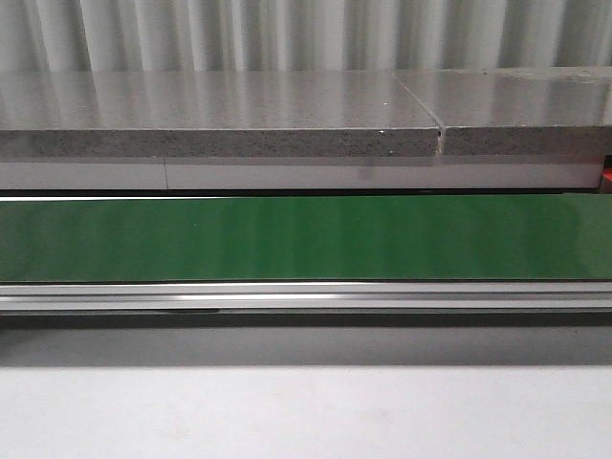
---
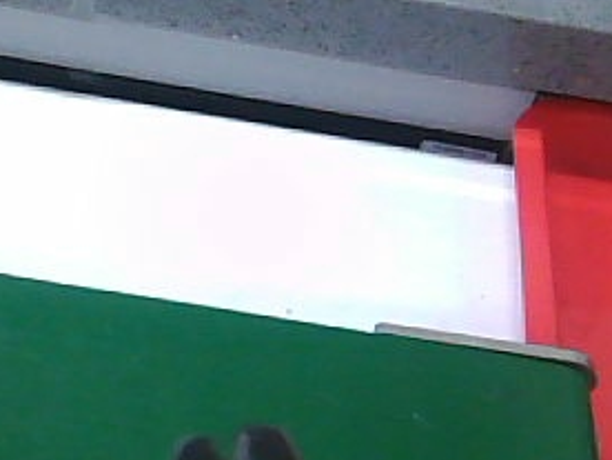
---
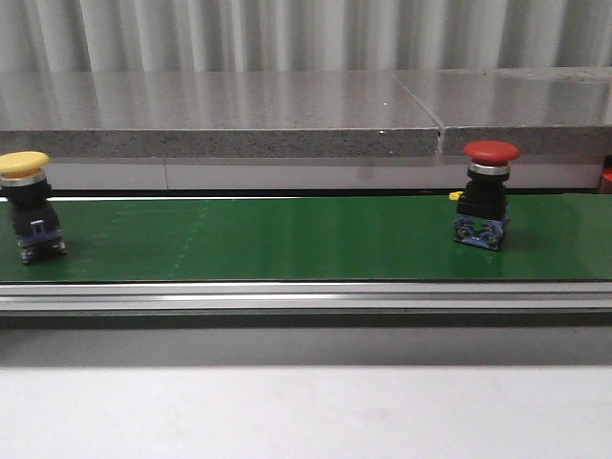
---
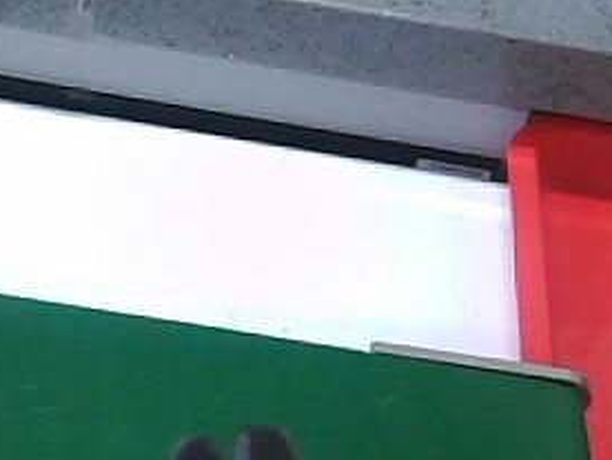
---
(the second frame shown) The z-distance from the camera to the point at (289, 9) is 49.3 centimeters.
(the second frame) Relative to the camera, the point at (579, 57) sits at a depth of 49.7 centimeters.
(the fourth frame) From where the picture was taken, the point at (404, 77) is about 51.0 centimeters away.
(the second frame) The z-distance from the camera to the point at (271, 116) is 56.9 centimeters.
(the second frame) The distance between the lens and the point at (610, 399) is 47.0 centimeters.
